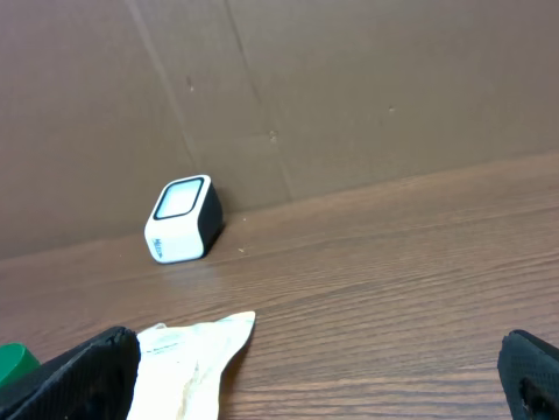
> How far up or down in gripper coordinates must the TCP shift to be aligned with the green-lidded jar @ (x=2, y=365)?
16.6 cm down
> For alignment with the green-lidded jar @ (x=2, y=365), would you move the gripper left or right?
left
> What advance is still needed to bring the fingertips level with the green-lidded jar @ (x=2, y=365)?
14.5 cm
